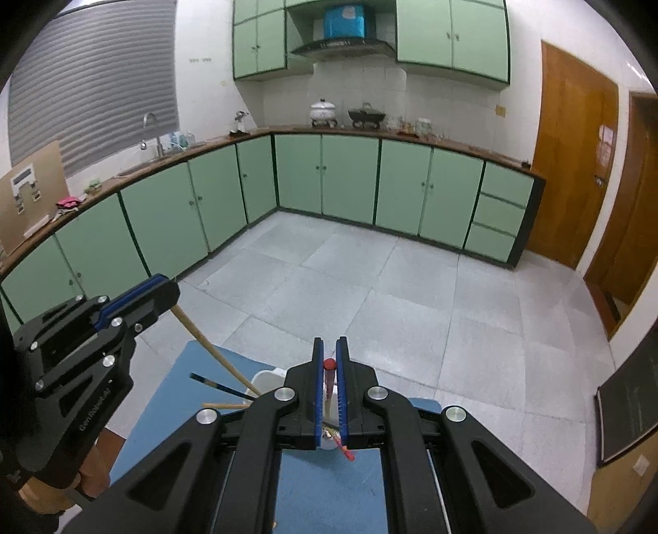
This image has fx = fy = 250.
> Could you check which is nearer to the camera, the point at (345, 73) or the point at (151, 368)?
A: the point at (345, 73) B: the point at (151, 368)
B
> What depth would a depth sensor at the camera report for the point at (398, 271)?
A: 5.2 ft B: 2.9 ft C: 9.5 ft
A
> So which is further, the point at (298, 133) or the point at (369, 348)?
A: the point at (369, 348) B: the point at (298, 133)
B
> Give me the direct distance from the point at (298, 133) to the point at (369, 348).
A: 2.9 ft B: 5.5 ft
B
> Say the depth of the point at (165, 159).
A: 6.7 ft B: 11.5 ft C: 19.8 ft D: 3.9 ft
D
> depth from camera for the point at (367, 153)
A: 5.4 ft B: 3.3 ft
A
